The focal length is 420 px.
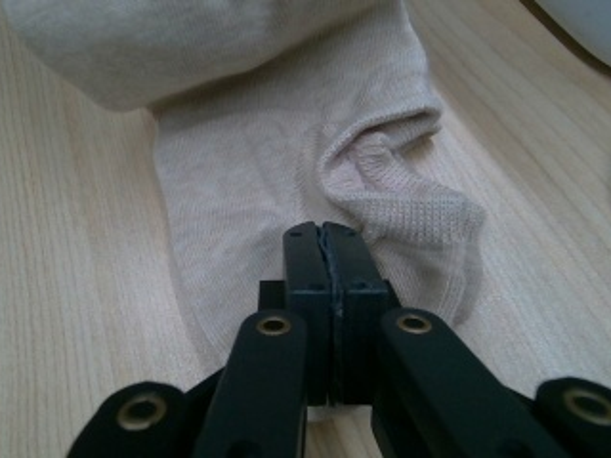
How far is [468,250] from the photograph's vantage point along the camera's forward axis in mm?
93

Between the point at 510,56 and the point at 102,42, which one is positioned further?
the point at 510,56

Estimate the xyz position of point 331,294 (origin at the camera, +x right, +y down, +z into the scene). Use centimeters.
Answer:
(0.4, 1.1, 6.7)

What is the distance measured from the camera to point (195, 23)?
102 millimetres

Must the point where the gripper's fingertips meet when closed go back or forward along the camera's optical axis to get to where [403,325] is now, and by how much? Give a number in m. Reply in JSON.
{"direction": "back", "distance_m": 0.054}

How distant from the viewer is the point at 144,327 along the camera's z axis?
0.113 metres

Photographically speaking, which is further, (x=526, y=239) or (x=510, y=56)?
(x=510, y=56)

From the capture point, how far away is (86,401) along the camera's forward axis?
106 millimetres

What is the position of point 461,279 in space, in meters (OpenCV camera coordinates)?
(0.033, 0.011, 0.091)

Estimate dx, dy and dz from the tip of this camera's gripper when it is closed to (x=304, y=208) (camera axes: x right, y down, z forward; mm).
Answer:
(-3, -12, -4)

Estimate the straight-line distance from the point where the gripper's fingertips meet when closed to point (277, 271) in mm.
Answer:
15

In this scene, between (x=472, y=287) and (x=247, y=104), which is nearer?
(x=472, y=287)

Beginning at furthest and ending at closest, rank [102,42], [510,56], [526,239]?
[510,56], [526,239], [102,42]

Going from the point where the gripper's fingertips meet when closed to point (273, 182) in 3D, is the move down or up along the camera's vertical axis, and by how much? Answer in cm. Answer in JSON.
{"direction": "up", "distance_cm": 1.9}

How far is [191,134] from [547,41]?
124 mm

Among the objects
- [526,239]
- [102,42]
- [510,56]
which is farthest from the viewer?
[510,56]

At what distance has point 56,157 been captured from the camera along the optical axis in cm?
13.7

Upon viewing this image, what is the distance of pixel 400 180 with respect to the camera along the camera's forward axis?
0.336ft

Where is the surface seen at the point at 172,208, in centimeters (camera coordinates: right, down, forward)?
(-4.1, -0.6, 12.6)

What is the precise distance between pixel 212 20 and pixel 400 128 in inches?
2.15

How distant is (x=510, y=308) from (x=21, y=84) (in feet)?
0.596

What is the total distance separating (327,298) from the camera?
6.5 centimetres

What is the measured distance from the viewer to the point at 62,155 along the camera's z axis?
0.137 m

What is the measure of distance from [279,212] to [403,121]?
4.0cm

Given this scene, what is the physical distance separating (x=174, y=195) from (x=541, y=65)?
127mm

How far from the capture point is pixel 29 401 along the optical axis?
107 mm

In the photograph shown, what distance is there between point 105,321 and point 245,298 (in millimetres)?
44
